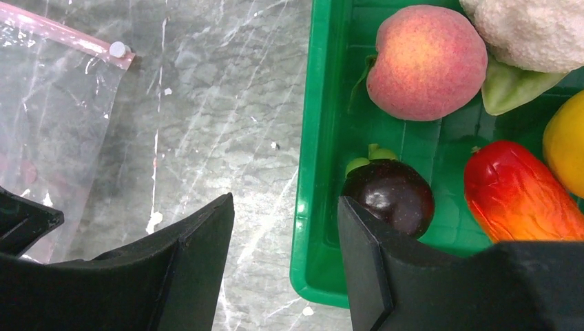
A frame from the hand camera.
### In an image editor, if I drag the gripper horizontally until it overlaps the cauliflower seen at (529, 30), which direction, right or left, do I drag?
Right

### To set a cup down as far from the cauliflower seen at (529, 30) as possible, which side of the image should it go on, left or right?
Left

